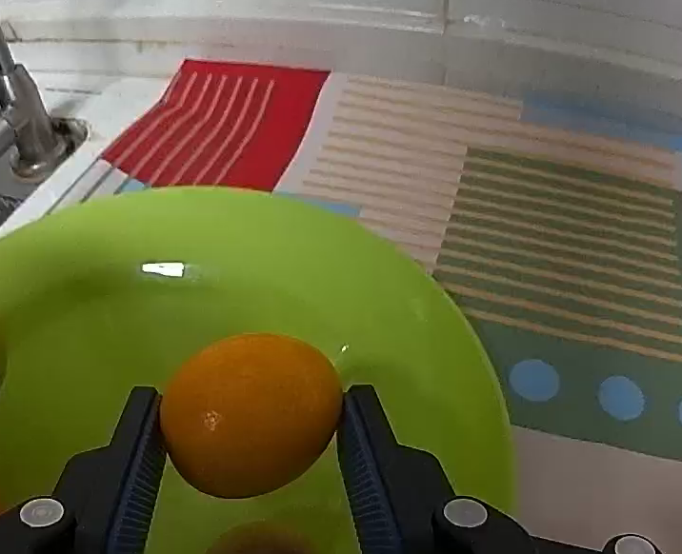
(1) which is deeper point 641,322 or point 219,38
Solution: point 219,38
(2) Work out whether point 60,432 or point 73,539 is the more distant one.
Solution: point 60,432
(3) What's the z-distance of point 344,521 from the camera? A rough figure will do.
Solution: 6 in
